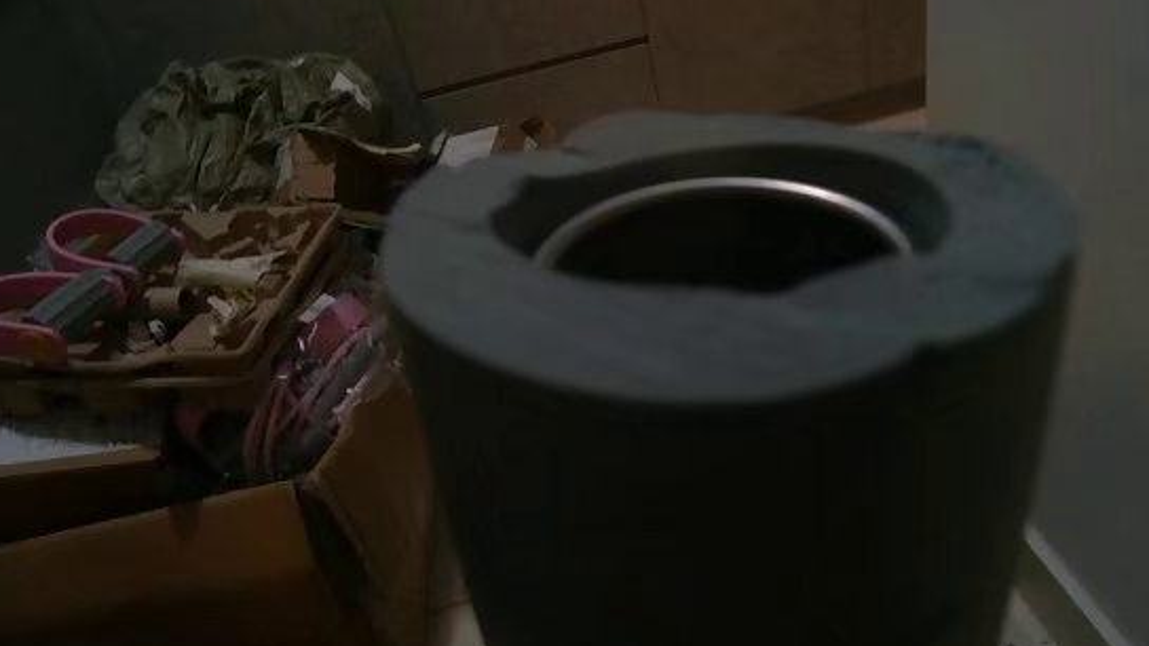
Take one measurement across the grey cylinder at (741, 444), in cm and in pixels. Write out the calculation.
Physical span ~ 4.8 cm
Opposite edges: (429, 444), (1042, 444)
Span in pixels = 1042 - 429 = 613 px
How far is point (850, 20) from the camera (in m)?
1.565
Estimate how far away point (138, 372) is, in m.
0.773
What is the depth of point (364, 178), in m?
1.200
